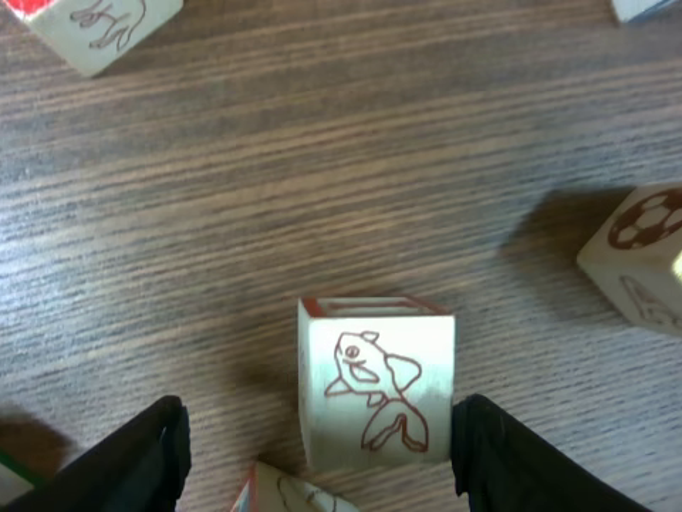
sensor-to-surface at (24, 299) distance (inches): 4.3
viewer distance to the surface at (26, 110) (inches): 4.2
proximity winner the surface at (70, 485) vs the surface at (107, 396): surface at (70, 485)
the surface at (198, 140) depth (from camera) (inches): 4.4
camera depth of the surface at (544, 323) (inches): 5.1
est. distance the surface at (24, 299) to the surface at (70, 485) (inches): 2.7
